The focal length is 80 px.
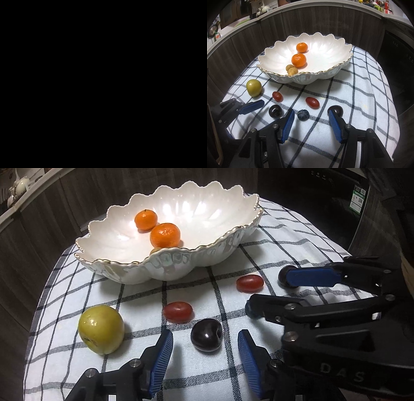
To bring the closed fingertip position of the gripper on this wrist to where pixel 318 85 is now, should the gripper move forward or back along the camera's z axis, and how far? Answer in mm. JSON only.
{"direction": "forward", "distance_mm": 61}

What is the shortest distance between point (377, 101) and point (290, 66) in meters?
0.24

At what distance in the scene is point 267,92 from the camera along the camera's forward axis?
190mm

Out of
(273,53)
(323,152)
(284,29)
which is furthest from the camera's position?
(284,29)

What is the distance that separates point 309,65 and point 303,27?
657 millimetres

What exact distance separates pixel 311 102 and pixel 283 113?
6.3 centimetres

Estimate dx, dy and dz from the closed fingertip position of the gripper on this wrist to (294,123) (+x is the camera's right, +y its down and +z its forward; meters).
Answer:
(-0.034, 0.027, 0.008)

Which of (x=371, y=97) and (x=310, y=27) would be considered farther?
(x=310, y=27)

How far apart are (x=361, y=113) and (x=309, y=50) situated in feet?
0.93

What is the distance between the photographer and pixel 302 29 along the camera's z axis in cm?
61.9

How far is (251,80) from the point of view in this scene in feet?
0.53

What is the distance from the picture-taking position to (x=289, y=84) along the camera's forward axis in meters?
0.20

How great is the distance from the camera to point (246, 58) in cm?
64.2

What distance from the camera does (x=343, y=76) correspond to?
20.1 centimetres

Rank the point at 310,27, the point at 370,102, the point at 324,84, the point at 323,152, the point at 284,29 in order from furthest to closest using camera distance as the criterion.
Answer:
the point at 284,29
the point at 310,27
the point at 324,84
the point at 370,102
the point at 323,152

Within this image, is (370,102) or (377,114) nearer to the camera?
(377,114)

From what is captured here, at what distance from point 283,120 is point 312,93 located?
102 millimetres

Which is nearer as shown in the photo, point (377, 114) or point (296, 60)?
point (377, 114)

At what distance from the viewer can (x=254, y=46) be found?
0.69 meters

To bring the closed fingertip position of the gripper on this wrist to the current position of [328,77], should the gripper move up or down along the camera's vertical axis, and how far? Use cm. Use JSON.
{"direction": "up", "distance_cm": 6.1}

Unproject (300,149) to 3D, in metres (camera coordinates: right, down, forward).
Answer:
(-0.020, 0.101, 0.105)

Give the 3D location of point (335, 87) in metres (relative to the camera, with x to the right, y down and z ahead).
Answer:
(0.057, -0.004, 0.180)

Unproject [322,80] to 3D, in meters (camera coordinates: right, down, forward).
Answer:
(0.028, -0.023, 0.200)

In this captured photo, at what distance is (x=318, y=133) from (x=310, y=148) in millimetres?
31

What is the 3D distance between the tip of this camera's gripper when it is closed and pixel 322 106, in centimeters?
3.4

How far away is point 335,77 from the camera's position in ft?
0.66

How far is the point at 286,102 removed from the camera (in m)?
0.17
